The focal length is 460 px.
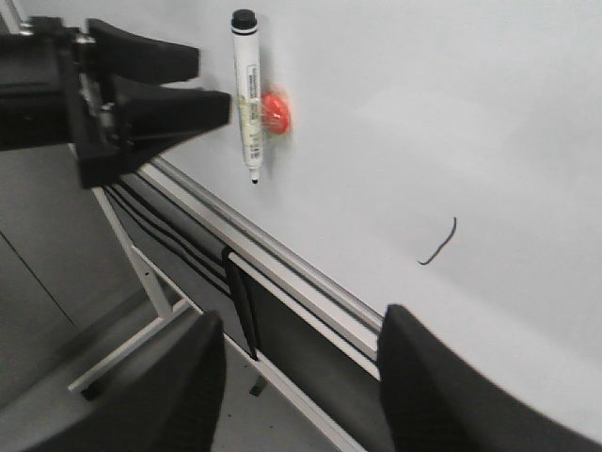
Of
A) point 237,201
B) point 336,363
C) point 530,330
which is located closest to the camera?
point 530,330

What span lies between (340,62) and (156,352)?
1244 mm

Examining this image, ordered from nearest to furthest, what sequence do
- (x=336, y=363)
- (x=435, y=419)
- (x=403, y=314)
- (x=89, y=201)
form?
(x=435, y=419) → (x=403, y=314) → (x=336, y=363) → (x=89, y=201)

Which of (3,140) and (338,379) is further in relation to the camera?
(338,379)

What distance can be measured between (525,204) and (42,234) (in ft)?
3.45

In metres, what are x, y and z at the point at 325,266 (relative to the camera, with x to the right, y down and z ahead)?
(0.018, 0.043, 0.399)

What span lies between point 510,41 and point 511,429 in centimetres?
16.4

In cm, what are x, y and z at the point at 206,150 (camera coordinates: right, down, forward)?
(-9.4, -6.3, 44.2)

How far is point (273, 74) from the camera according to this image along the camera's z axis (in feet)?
0.99

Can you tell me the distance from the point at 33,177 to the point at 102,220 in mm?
209

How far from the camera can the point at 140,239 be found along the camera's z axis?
896mm

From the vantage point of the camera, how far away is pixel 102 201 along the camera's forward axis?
0.94 metres

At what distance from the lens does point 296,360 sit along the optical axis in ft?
2.22

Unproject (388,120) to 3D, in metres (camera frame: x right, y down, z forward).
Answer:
(0.046, -0.053, 0.253)

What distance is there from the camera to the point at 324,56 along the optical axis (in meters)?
0.26

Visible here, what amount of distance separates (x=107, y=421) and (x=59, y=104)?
22.0 cm

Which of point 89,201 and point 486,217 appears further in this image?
point 89,201

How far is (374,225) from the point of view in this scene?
314 millimetres

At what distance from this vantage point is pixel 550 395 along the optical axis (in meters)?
0.28

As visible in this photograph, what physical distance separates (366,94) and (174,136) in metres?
0.11

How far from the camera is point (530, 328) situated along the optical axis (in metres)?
0.26

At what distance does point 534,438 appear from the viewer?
0.06 metres

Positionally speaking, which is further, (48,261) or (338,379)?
(48,261)
